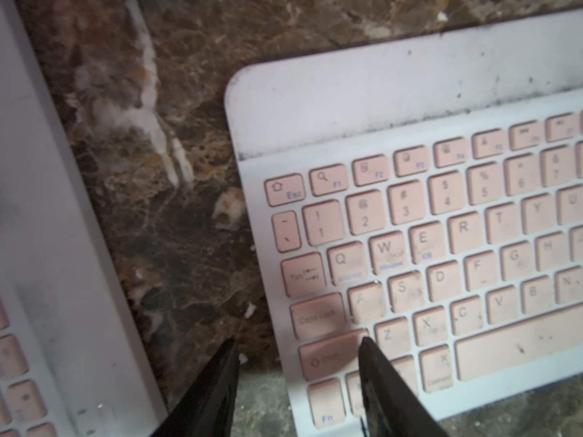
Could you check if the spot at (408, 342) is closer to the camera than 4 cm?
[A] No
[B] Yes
[A]

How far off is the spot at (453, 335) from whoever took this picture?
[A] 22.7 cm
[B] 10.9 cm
[B]

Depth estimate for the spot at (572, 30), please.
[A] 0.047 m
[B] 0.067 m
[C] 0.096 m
[C]

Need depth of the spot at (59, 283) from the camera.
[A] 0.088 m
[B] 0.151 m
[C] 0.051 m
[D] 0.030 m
[A]

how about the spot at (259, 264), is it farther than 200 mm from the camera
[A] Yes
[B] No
[B]

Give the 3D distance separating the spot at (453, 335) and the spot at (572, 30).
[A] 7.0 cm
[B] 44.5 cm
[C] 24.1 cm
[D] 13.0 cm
[D]

